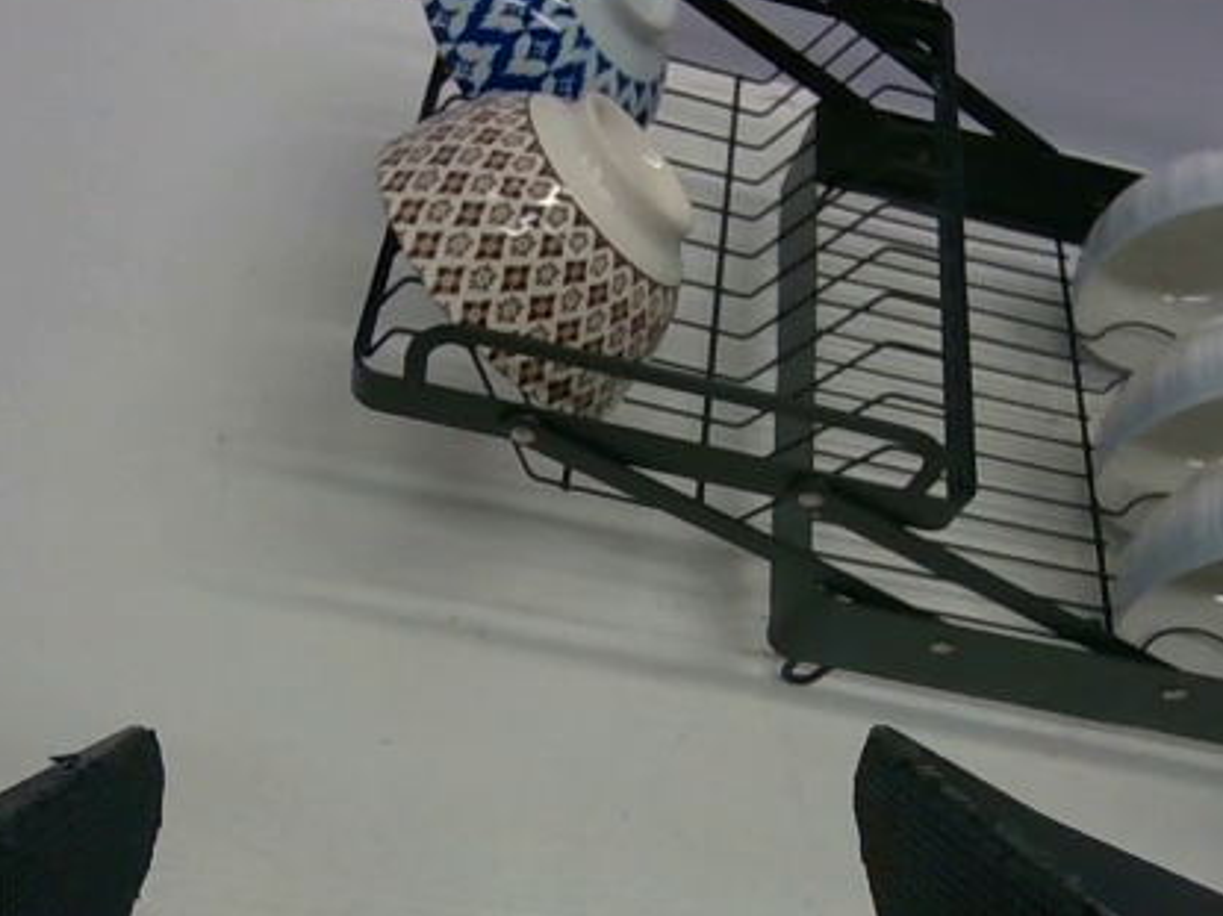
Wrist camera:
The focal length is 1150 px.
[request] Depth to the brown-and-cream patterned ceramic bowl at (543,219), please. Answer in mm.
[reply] 340 mm.
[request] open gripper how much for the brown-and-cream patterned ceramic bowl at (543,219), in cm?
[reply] 9.6 cm.
